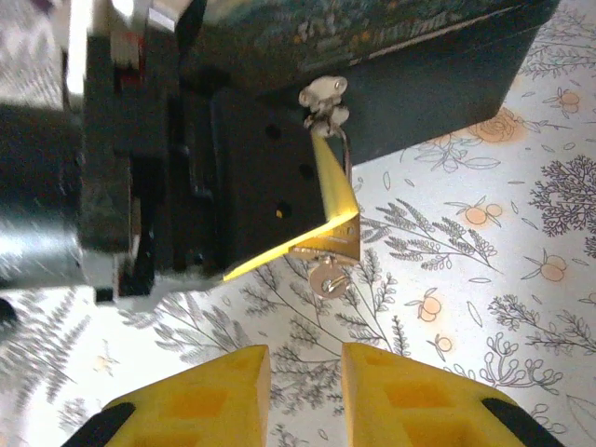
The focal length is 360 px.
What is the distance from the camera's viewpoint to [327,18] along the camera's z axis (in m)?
0.171

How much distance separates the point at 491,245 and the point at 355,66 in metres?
0.123

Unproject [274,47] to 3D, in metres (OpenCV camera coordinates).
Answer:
(-0.013, -0.083, 0.171)

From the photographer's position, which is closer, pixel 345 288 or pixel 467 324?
pixel 345 288

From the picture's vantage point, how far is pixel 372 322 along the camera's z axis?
0.196 meters

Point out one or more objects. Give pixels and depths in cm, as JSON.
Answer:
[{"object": "small brassy padlock", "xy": [337, 240], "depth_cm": 14.8}, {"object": "key", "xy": [325, 277], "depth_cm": 14.9}]

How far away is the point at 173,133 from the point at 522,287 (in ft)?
0.613

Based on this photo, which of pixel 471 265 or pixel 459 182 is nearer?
pixel 471 265

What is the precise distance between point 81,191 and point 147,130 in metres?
0.020

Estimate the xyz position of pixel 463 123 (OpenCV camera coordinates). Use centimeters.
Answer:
(10.3, -6.3, 22.9)

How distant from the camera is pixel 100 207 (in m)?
0.073

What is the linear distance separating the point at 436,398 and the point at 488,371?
0.437 feet

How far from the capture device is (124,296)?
111 millimetres

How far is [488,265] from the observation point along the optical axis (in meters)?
0.199

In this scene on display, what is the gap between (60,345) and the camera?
217 millimetres

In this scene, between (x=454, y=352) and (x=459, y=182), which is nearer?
(x=454, y=352)

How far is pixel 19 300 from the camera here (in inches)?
9.21

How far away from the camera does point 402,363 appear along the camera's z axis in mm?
78
